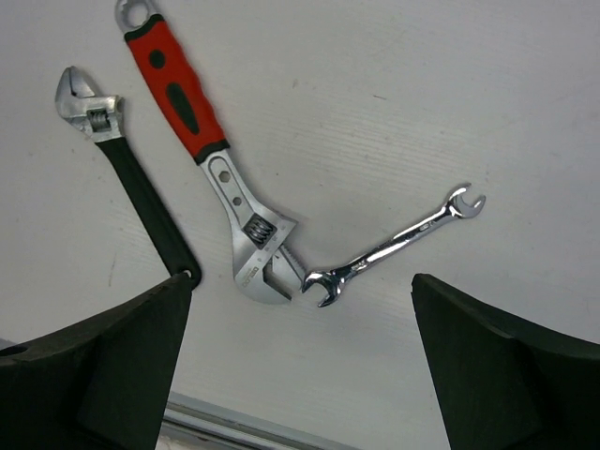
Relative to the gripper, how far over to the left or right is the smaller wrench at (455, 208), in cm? About 11.2 centimetres right, I think.
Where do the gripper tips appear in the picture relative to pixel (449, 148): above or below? In the picture, the gripper tips are below pixel (449, 148).
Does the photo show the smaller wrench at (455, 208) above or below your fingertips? The smaller wrench at (455, 208) appears above the fingertips in the photo.
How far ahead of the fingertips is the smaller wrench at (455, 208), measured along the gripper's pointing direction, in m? Around 0.106 metres forward.
